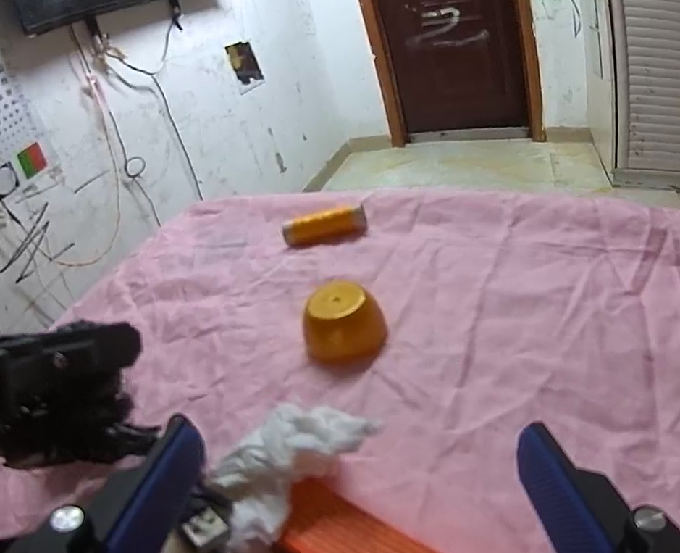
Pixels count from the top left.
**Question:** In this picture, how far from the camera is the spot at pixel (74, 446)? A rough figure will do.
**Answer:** Maybe 15 cm.

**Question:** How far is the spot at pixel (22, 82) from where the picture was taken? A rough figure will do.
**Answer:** About 83 cm from the camera.

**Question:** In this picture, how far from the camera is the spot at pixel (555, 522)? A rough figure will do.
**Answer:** The camera is 8 cm from the spot at pixel (555, 522).

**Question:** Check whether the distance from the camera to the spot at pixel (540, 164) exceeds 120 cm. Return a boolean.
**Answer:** true

